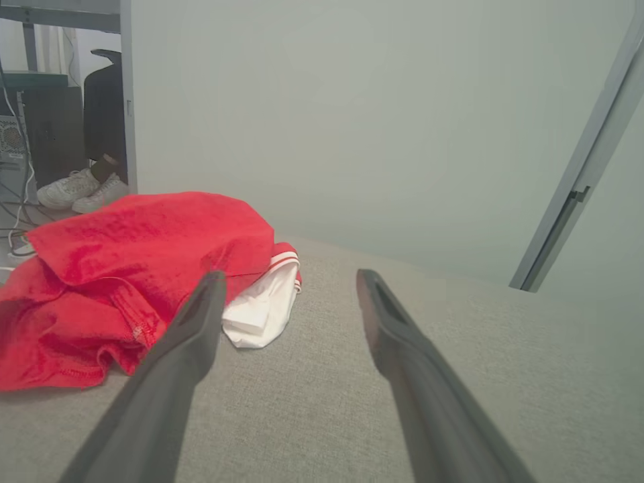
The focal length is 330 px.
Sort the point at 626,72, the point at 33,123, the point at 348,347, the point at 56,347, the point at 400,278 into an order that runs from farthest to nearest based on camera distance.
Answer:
the point at 33,123 > the point at 626,72 > the point at 400,278 > the point at 348,347 > the point at 56,347

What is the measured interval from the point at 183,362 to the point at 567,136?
2.704ft

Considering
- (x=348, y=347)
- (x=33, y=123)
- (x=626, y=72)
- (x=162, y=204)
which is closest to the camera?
(x=348, y=347)

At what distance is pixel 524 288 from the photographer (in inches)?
31.90

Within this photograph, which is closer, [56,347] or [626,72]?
[56,347]

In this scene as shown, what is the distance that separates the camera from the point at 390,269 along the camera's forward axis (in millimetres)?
469

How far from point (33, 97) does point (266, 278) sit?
142.1cm

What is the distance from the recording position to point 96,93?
128.3 centimetres

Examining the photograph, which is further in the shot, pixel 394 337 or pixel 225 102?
pixel 225 102

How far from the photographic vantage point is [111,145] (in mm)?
1289

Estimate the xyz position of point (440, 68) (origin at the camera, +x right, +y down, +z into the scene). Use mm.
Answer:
(227, -334, 659)

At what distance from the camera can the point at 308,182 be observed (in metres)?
0.769

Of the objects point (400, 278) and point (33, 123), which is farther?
point (33, 123)

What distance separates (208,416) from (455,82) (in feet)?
2.317

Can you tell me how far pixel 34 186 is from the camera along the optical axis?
1.195 metres

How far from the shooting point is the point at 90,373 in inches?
8.66

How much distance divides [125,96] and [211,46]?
243 mm

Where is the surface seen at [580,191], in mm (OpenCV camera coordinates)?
(536, -104, 712)

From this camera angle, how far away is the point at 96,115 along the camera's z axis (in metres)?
1.289

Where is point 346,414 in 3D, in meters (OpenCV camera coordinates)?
(0.018, 0.126, 0.235)

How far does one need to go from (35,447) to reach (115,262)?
151mm

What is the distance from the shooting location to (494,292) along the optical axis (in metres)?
0.459

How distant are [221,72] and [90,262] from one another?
0.572m
